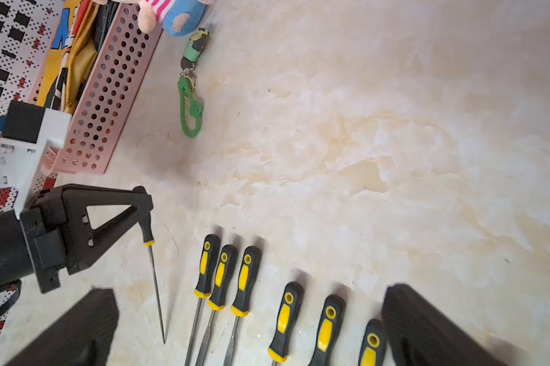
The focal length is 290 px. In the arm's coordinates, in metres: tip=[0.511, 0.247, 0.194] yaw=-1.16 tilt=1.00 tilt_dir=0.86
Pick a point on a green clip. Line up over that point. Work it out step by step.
Green clip: pixel (184, 82)
Spot straight below the gripper: (370, 292)
Offset right in the picture ~ -0.211 m
Offset up in the picture ~ 0.250 m
Picture right, in the arm's axes = (cos(yaw), sin(yaw)) = (cos(-1.16), sin(-1.16)) = (0.399, -0.917)
Picture up, in the arm's axes = (-sin(yaw), cos(yaw)) = (0.917, 0.399)
Move = offset right * picture right + offset up * picture up = -0.211 * (0.399, -0.917) + 0.250 * (0.917, 0.399) = (0.145, 0.293) m
New position = tip + move = (0.511, 0.247) + (0.145, 0.293) = (0.656, 0.540) m
Distance to move = sqrt(0.145**2 + 0.293**2) = 0.327 m
Lined up already (within 0.02 m)? 0.327 >= 0.02, so no
